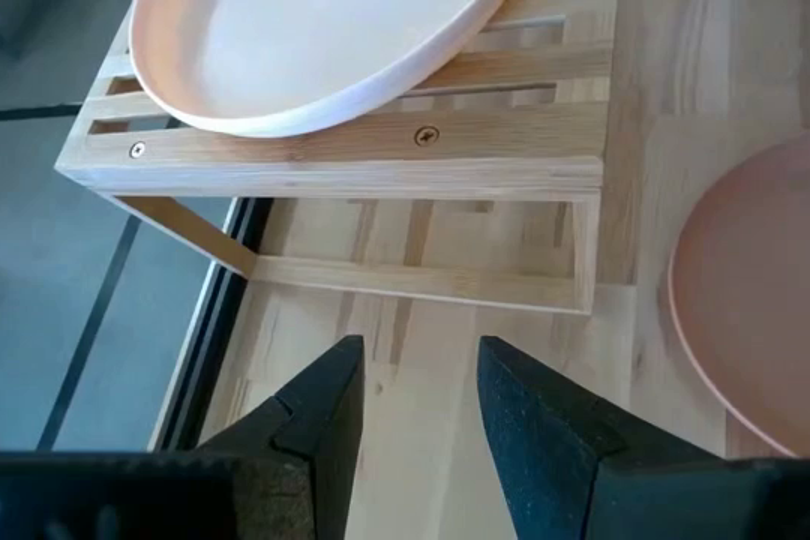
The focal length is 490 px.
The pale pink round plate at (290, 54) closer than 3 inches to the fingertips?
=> no
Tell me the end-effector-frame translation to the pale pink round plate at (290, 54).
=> left: 2.0 inches, up: 2.9 inches and forward: 5.1 inches
